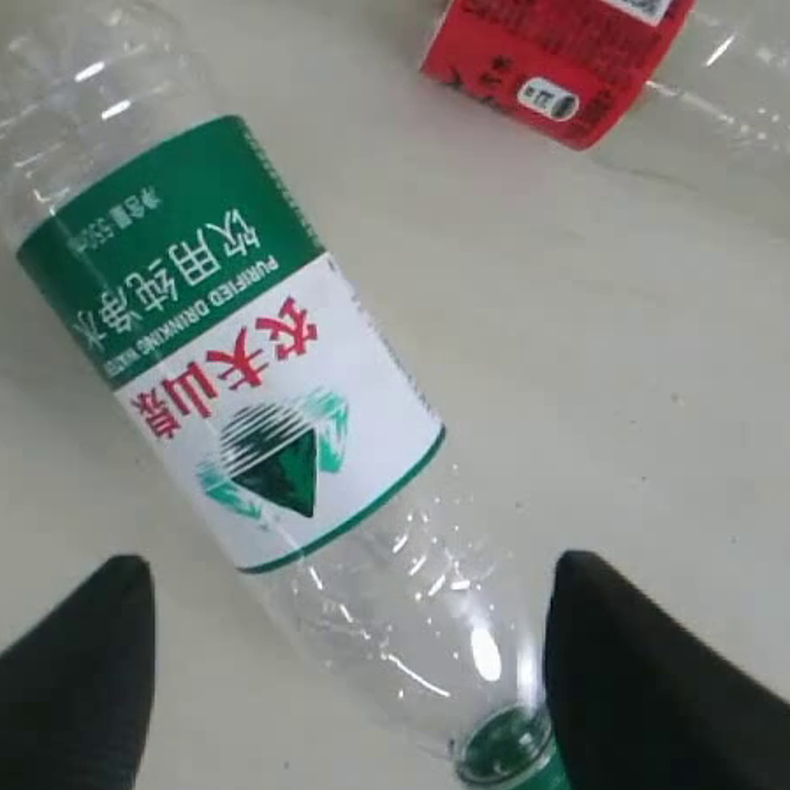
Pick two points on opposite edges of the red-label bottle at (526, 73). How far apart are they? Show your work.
Real span ≈ 5.3 cm
Edges: (424, 73), (653, 73)
Span in the image = 653 - 424 = 229 px
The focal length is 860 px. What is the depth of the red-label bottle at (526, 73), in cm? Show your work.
Depth = focal length · real span / span in the image = 860 · 5.3 / 229 = 19.9 cm
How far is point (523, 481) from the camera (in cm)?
25.0
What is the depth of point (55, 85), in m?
0.18
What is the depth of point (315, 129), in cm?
23.4
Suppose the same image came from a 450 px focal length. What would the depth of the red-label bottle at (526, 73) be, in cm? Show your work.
Depth = focal length · real span / span in the image = 450 · 5.3 / 229 = 10.4 cm
